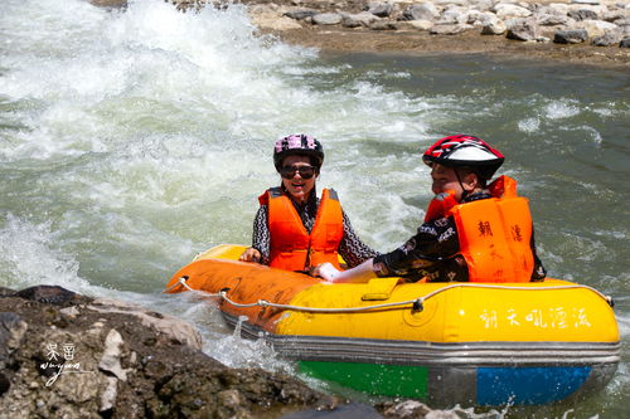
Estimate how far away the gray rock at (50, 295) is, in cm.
407.0
